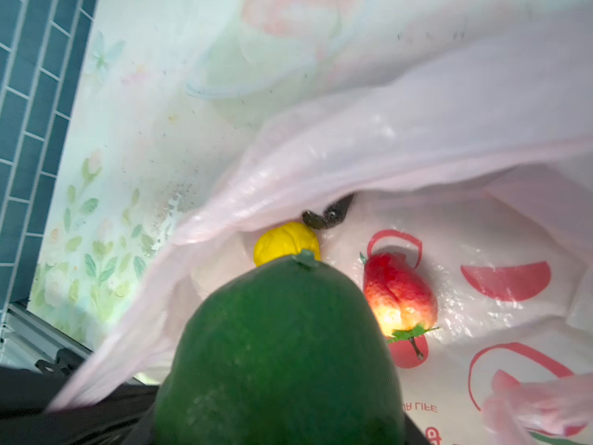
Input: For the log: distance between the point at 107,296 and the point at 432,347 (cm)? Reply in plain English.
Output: Close to 45.7 cm.
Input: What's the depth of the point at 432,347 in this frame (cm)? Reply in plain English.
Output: I'd say 26.4 cm.
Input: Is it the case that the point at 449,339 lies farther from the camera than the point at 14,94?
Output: no
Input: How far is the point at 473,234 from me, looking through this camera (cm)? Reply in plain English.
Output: I'd estimate 27.0 cm.
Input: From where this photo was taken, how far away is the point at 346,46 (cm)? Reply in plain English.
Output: 34.1 cm.
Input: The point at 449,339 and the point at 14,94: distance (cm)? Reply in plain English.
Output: Looks like 77.4 cm.
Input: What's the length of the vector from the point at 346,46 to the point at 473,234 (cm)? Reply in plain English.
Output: Estimated: 24.2 cm.
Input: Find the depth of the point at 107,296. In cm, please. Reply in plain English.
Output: Somewhere near 40.5 cm.
